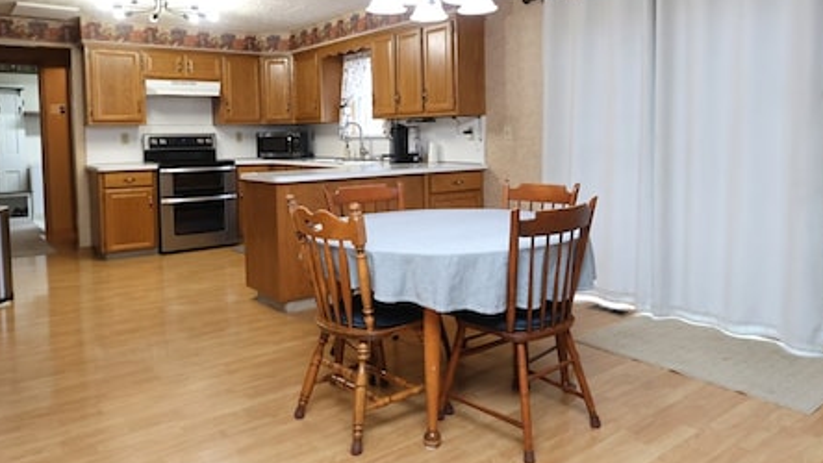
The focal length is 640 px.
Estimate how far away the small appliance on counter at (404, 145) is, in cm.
544.5
